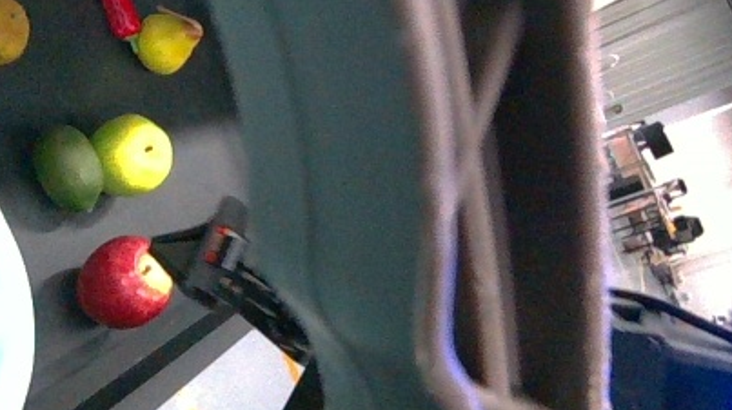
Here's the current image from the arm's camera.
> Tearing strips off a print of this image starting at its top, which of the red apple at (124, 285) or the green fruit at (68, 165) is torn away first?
The green fruit
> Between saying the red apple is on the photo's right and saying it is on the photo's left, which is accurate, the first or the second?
The second
